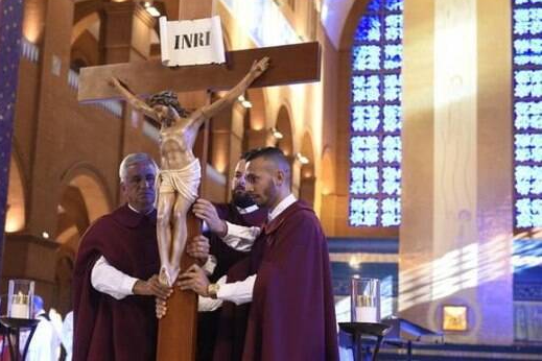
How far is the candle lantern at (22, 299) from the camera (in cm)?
498.0
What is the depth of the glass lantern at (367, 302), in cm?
466.0
